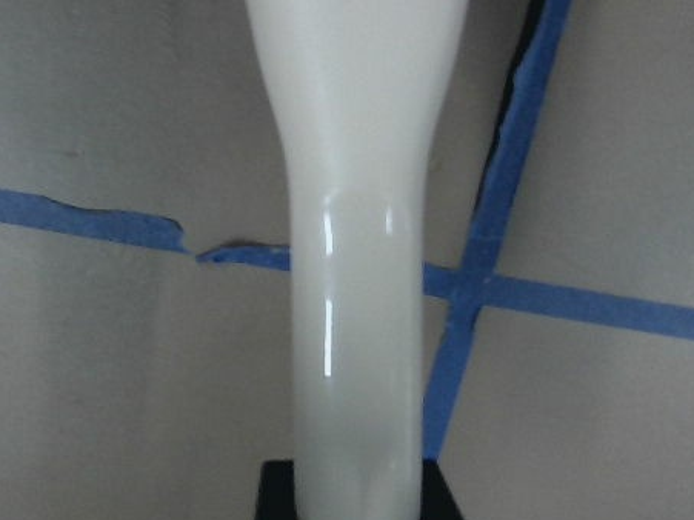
Guess how far the spot at (216,137) is from the lens. (in cm) Number only.
=> 18.9
Guess how far the spot at (382,491) is from the lens. (in cm) Number only.
=> 12.8
Guess how far the spot at (533,176) is from the lens. (in cm) Number only.
=> 19.6
Guess how far the spot at (556,500) is from the lens. (in cm) Number only.
=> 24.2
Guess how far the spot at (625,279) is from the lens. (in cm) Number only.
=> 21.0
Guess how far the spot at (625,83) is from the lens. (in cm) Number only.
=> 18.7
Tell me the distance from the viewpoint to the spot at (11,474). (in cm) Number only.
=> 23.1
Estimate the true distance between the spot at (625,279) and the spot at (556,500). (in cm) Number only.
=> 8.1
